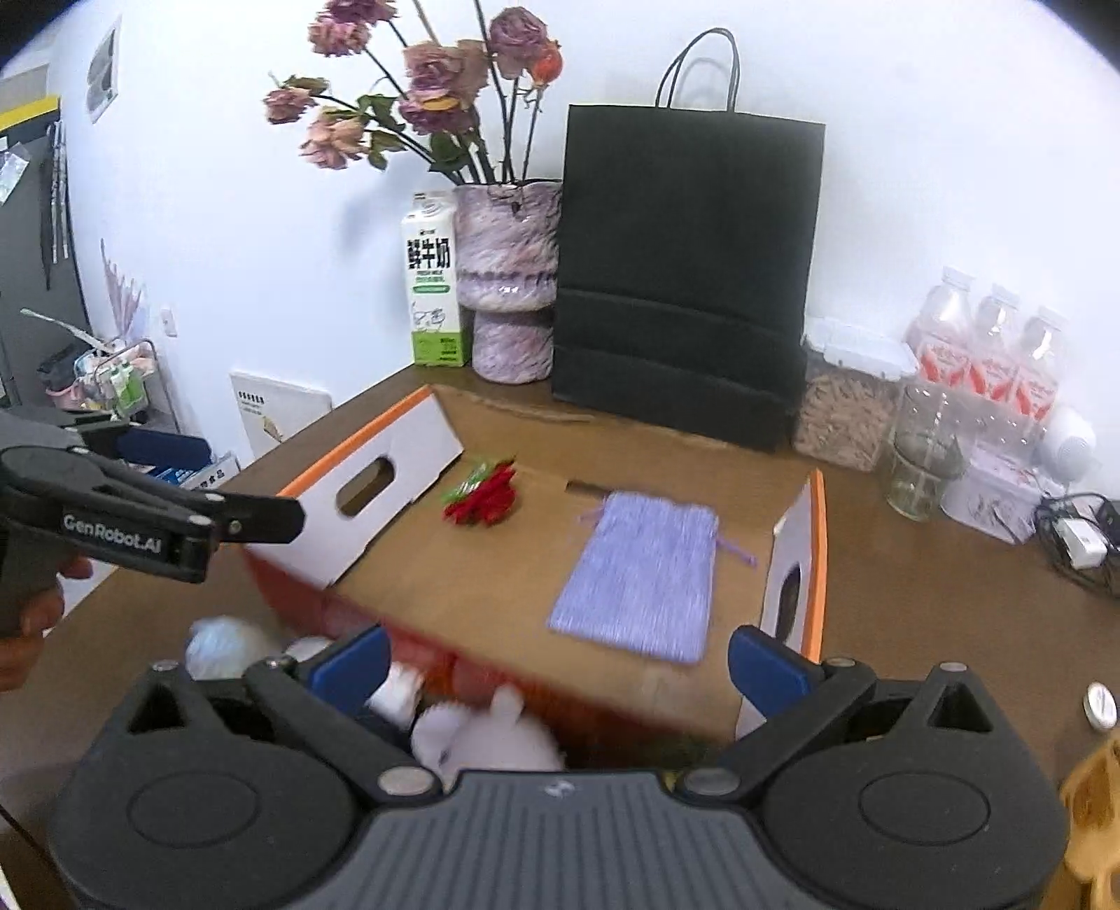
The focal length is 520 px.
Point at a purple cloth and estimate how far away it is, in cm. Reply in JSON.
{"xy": [639, 586], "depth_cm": 34.4}
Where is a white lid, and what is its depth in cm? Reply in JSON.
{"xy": [845, 346], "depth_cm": 42.1}
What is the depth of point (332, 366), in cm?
92.6
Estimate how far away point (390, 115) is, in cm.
45.4
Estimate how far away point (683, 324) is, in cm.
47.8
